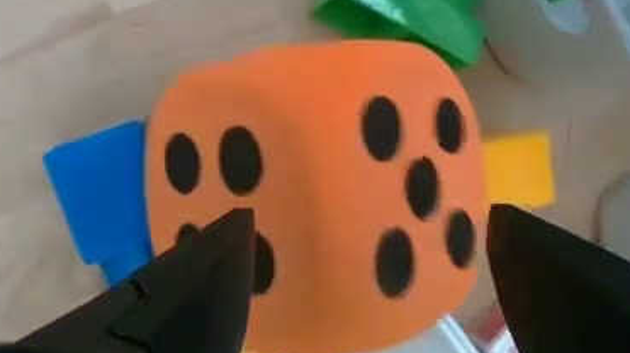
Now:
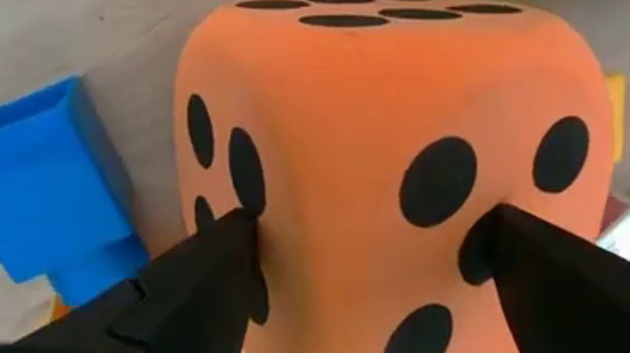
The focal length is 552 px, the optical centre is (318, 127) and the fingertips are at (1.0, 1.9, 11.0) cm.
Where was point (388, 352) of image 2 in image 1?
[378, 265]
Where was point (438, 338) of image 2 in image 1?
[408, 257]
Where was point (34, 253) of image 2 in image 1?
[102, 237]
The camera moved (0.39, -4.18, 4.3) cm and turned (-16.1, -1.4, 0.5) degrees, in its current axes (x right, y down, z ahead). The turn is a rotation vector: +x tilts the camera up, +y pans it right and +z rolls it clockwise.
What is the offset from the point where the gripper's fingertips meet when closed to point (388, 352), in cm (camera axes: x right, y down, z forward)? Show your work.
Match in image 1: (378, 265)
Lens distortion: small
With the camera's turn undone = (378, 265) rotated by (16.1, 1.4, -0.5) degrees = (390, 107)
Parallax in y = 107 - 352 = -245 px
Pixels from centre = 107 - 127 = -20 px
Depth = (focal length * move down - pixels from centre * move ahead) / parallax = (552 * (-4.18) - (-20) * 4.3) / (-245) = (-2307.36 - (-86)) / (-245) = -2221.36 / (-245) = 9.1 cm
Right of the camera = (x - centre x) * depth / focal length = (388 - 318) * 9.1 / 552 = 1.2 cm
Down from the camera = (y - centre y) * depth / focal length = (352 - 127) * 9.1 / 552 = 3.7 cm
From the fingertips = (right, down, depth) - fingertips = (1.2, 3.7, 9.1) - (1.0, 1.9, 11.0) = (0.2, 1.8, -1.9) cm
Is that point where the fingertips would close? maybe
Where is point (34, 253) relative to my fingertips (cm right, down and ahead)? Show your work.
Match in image 1: (102, 237)
Lens distortion: small
With the camera's turn undone = (102, 237) rotated by (16.1, 1.4, -0.5) degrees = (121, 82)
Parallax in y = 82 - 253 = -171 px
Pixels from centre = 82 - 127 = -45 px
Depth = (focal length * move down - pixels from centre * move ahead) / parallax = (552 * (-4.18) - (-45) * 4.3) / (-171) = (-2307.36 - (-193.5)) / (-171) = -2113.86 / (-171) = 12.4 cm
Right of the camera = (x - centre x) * depth / focal length = (34 - 318) * 12.4 / 552 = -6.4 cm
Down from the camera = (y - centre y) * depth / focal length = (253 - 127) * 12.4 / 552 = 2.8 cm
From the fingertips = (right, down, depth) - fingertips = (-6.4, 2.8, 12.4) - (1.0, 1.9, 11.0) = (-7.4, 0.9, 1.4) cm
Is that point where the fingertips would close? no
